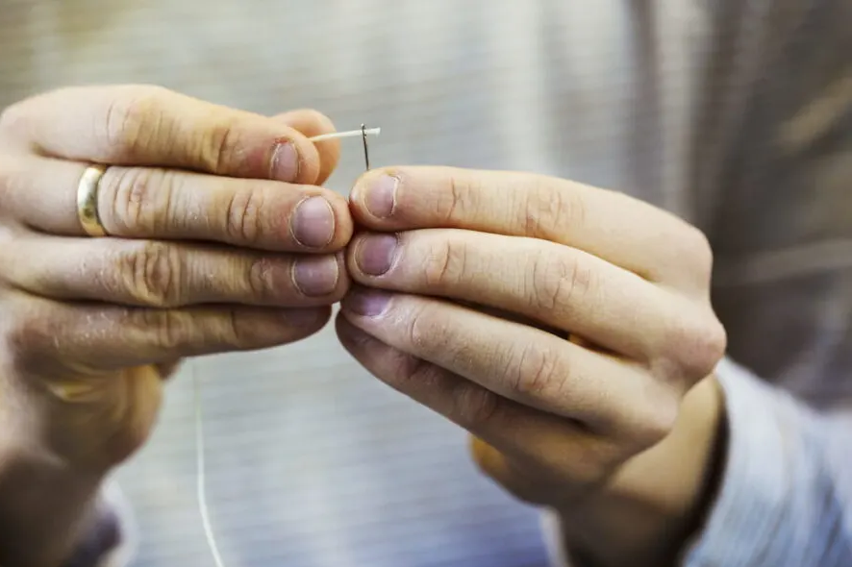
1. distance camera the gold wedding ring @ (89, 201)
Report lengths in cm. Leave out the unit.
25.7
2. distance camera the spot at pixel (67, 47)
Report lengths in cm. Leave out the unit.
37.6
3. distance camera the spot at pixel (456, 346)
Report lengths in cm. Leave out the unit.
25.6
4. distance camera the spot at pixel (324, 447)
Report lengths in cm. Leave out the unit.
38.1
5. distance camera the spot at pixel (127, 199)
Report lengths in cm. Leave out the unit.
25.1
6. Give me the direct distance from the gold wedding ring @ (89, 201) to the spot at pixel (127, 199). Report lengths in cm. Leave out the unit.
1.2
